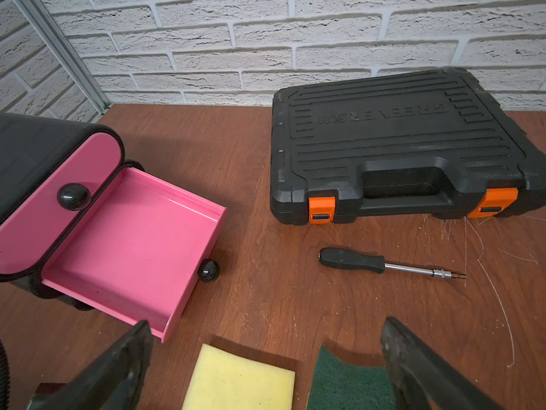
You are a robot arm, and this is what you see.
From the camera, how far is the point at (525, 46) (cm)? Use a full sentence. The point at (525, 46) sits 40 centimetres from the camera.
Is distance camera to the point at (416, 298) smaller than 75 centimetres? yes
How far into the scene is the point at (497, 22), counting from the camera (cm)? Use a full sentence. The estimated depth of the point at (497, 22) from the camera is 39 centimetres.
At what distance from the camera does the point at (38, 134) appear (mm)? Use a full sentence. From the lens, the point at (38, 134) is about 283 millimetres away.
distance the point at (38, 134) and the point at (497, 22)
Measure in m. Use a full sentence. Going straight from the point at (38, 134) to the point at (497, 22) covers 0.71 metres.
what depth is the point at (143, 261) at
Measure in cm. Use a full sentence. The estimated depth of the point at (143, 261) from the camera is 31 centimetres.
